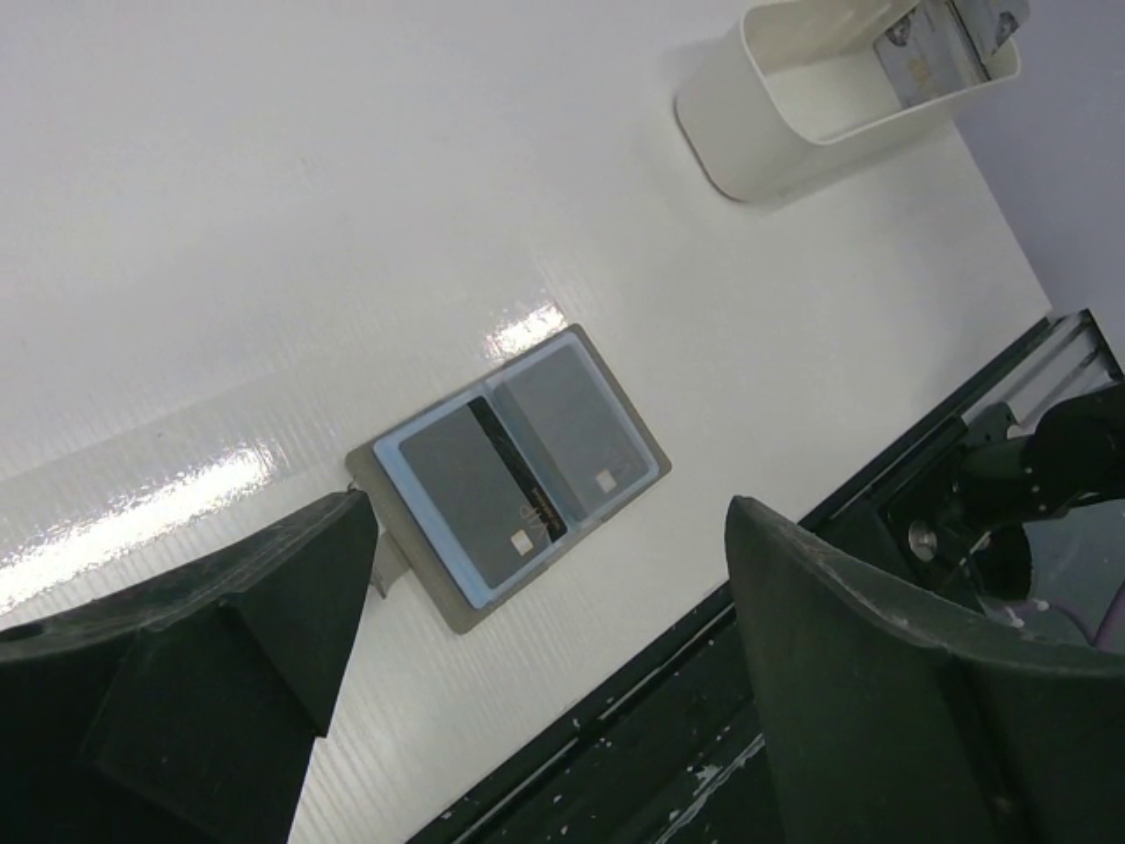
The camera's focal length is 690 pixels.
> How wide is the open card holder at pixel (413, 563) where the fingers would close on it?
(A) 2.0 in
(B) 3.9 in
(B) 3.9 in
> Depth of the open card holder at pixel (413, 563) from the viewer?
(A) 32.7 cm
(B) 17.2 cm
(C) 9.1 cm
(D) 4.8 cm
(A) 32.7 cm
